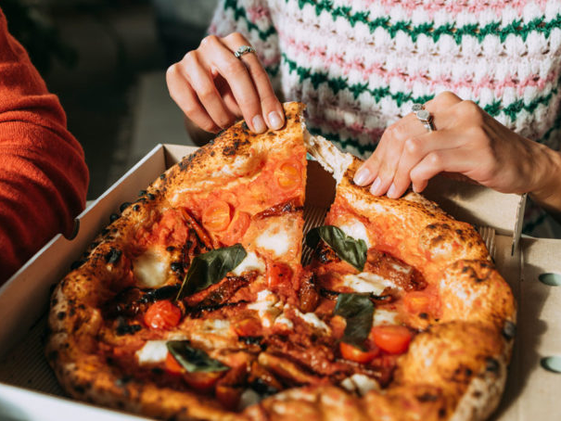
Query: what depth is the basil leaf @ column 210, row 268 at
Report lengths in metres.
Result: I'd estimate 0.565 m.
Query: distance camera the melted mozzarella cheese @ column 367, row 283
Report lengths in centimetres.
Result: About 54.9 cm.
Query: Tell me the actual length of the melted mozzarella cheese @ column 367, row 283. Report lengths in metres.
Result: close to 0.033 m
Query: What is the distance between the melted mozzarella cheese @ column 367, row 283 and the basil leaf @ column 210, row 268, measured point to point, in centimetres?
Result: About 10.0 cm, straight-line.
